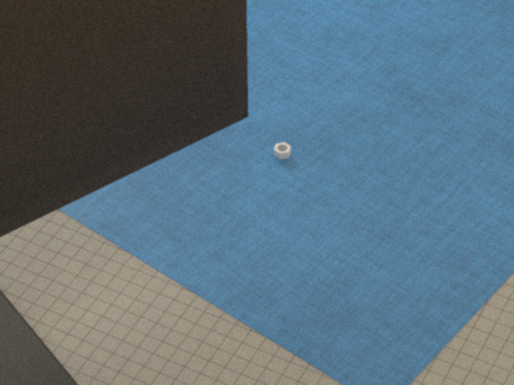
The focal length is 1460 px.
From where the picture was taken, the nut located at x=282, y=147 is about 93.0 centimeters away.
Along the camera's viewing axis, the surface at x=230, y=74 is 77.3 centimeters out.
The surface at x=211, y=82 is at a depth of 76.8 centimeters.
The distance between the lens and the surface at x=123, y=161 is 76.1 centimeters.
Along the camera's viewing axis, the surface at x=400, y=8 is 103.9 centimeters out.
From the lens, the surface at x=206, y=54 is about 75.3 centimeters away.
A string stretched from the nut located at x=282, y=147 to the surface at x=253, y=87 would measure 6.6 centimeters.
